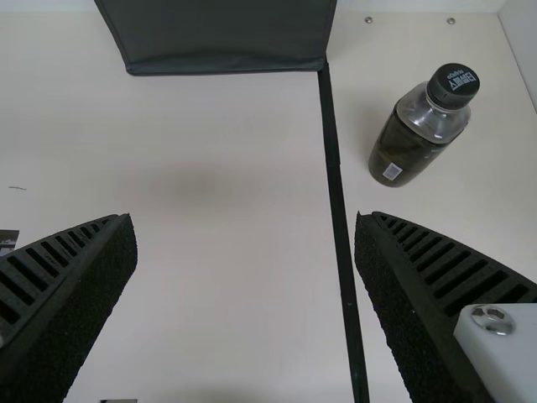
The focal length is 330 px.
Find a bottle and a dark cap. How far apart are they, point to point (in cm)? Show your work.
Bottle: pixel (430, 117), depth: about 31.2 cm
Dark cap: pixel (451, 87), depth: about 28.7 cm
Offset across the image: about 2.1 cm
Depth offset = 31.2 - 28.7 = 2.5 cm
Distance = sqrt(offset across the image^2 + depth offset^2) = sqrt(2.1^2 + 2.5^2) = 3.3 cm
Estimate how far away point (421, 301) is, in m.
0.07
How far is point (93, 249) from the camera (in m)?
0.09
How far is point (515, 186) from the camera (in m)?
0.43
